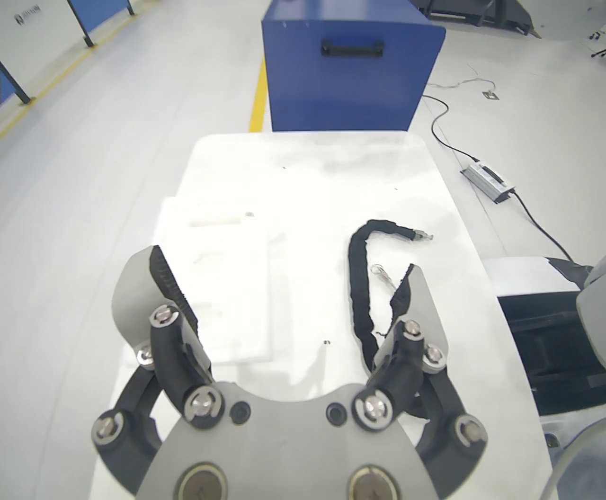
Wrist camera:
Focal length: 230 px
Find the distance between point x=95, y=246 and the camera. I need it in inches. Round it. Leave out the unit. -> 46
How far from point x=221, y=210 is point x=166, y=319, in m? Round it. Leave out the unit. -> 0.38
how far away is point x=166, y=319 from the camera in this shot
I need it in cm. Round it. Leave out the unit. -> 8
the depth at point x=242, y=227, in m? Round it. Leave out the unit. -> 0.41
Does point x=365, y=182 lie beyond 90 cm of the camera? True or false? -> False
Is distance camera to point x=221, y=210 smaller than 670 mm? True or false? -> True
